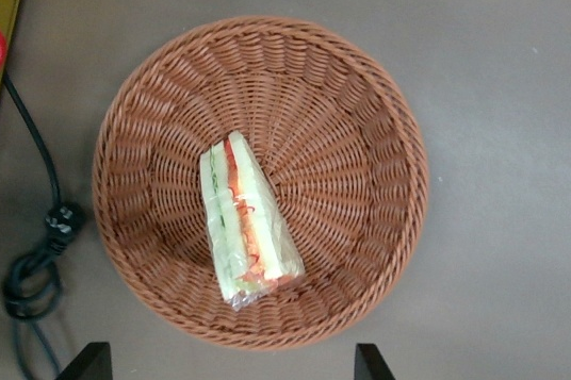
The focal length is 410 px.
Operator: From the tips of the fingers, how far forward along the approach axis is the sandwich at (245, 227)?
Robot: It's 6.3 inches.
Operator: Gripper aimed at the sandwich at (245, 227), within 0.3 inches? (Y/N)
Robot: N
